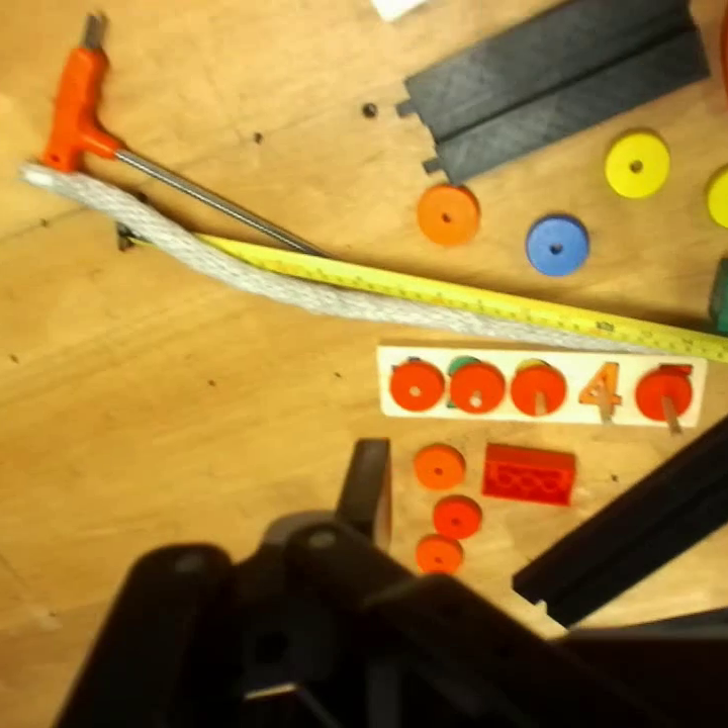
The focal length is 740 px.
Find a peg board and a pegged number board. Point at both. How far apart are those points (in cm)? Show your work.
Peg board: at (577, 365), depth ≈ 48.5 cm
Pegged number board: at (519, 385), depth ≈ 48.5 cm
Offset in the image plane ≈ 4.1 cm
Depth offset = 48.5 − 48.5 = 0.0 cm
Total distance = √(offset in the image plane² + depth offset²) = √(4.1² + 0.0²) = 4.1 cm
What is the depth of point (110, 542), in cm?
61.7
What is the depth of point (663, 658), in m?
0.092
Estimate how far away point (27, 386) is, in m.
0.544
